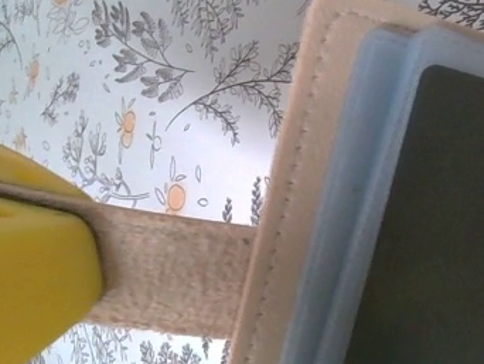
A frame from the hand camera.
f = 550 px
The photo places the card holder @ (346, 307) at a depth of 3.5 inches.
The depth of point (68, 162) is 13.0 inches.
The z-distance from the camera to point (26, 7) is 16.0 inches.
A string stretched from the card holder @ (346, 307) to the tan strap @ (168, 278) would measure 1.2 inches.
The depth at the tan strap @ (168, 278) is 3.7 inches.
Measured from the camera, the farther of point (402, 82) and point (203, 113) is point (203, 113).
Straight-line distance, point (26, 7) to point (436, 67): 15.1 inches.
